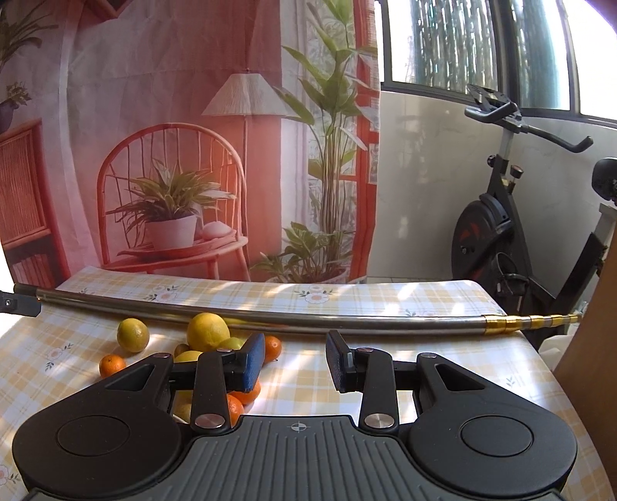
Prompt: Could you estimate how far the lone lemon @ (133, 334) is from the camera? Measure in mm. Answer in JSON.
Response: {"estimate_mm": 331}

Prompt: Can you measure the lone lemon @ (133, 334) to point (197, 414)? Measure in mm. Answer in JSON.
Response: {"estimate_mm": 336}

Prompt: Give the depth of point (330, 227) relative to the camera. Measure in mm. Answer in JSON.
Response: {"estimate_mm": 965}

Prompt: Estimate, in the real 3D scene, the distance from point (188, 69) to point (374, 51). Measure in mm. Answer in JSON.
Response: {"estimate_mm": 632}

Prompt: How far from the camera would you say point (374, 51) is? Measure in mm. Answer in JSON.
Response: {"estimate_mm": 759}

